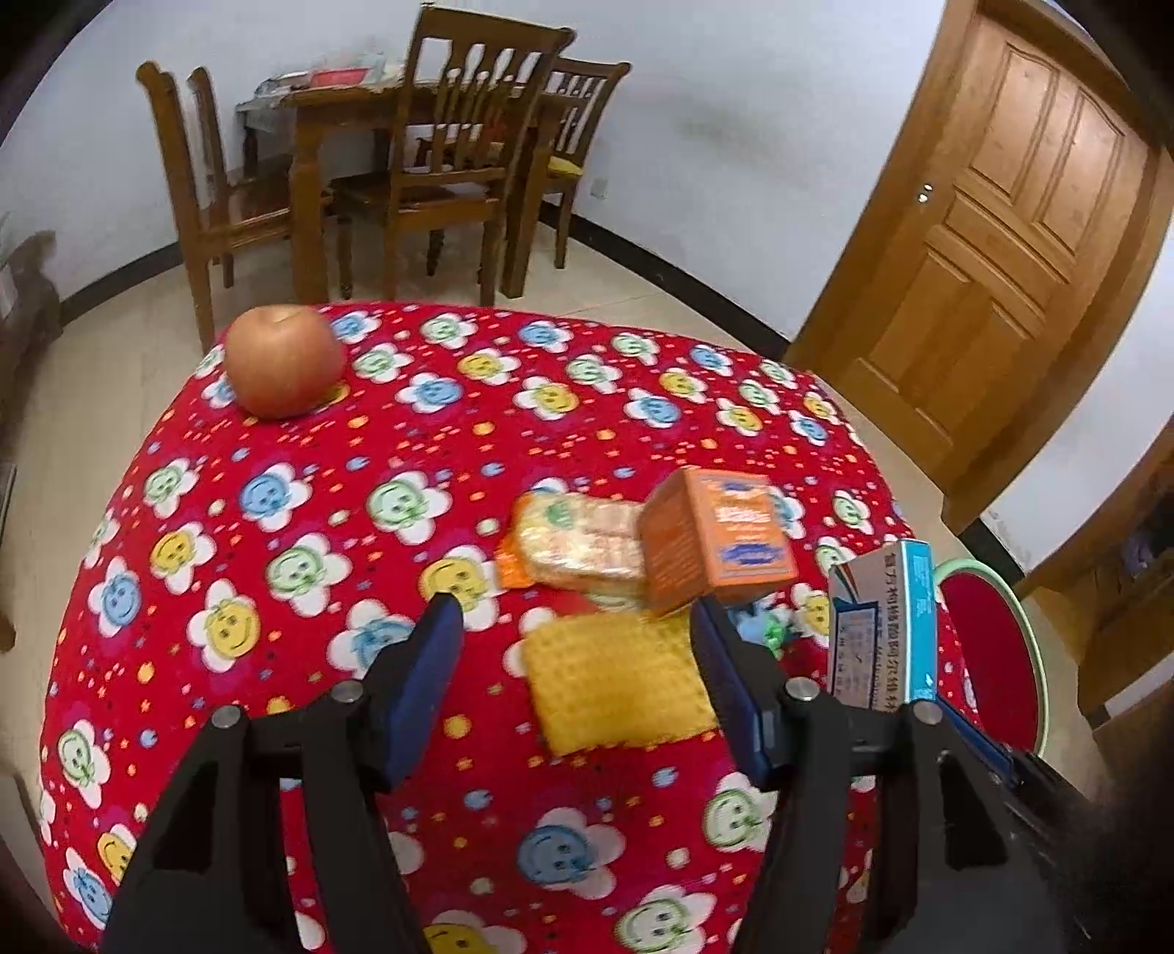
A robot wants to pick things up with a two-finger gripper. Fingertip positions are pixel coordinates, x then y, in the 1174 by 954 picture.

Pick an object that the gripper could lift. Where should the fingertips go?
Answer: [[219, 365], [349, 352]]

